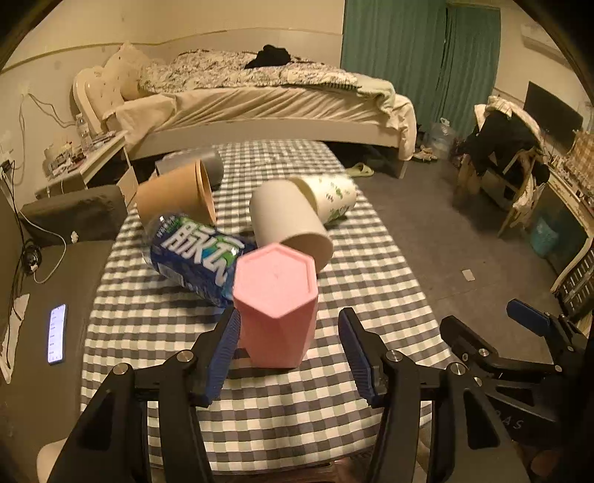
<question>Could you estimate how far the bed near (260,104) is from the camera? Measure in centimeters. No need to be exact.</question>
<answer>104 centimeters</answer>
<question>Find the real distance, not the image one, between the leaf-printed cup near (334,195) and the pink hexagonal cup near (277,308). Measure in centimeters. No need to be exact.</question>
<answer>19 centimeters</answer>
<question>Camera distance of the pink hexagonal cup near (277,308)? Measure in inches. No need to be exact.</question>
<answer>5 inches</answer>
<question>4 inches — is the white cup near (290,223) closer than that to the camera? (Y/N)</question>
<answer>N</answer>
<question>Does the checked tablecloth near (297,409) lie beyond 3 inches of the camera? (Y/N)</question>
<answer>Y</answer>
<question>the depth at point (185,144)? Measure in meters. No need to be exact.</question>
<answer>1.10 meters</answer>
